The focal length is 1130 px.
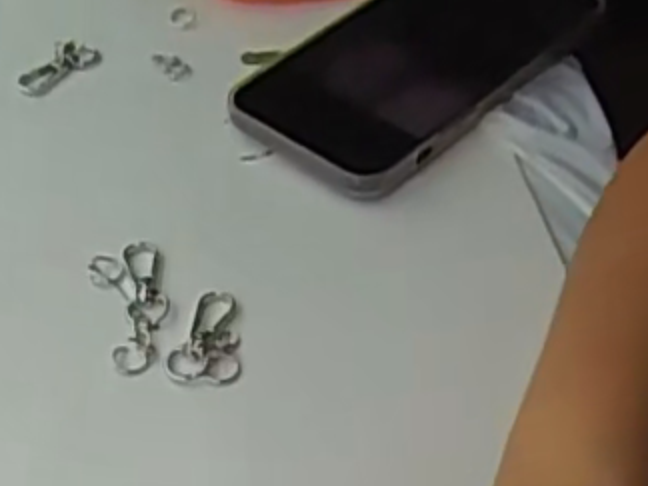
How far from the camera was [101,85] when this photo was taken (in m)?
0.495

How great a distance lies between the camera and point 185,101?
48.6 centimetres

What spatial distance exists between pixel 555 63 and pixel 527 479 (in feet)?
0.967

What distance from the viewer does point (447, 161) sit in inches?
17.43

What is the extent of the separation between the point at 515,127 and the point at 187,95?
0.137 metres

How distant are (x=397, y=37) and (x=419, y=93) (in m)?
0.039

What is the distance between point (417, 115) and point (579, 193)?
68 millimetres

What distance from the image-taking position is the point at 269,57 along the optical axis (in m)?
0.487

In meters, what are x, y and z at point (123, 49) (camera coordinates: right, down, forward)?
(-0.088, -0.084, 0.501)

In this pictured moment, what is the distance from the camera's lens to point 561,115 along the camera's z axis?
0.463 m

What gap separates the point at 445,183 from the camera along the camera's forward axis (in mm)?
440

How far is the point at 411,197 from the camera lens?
0.436m

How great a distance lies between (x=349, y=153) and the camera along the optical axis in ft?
1.402

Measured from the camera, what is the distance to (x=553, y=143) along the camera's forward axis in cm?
44.9

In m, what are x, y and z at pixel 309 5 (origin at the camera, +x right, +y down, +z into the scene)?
(-0.008, -0.106, 0.525)

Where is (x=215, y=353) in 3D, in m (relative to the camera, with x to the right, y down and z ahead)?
(-0.037, 0.037, 0.376)
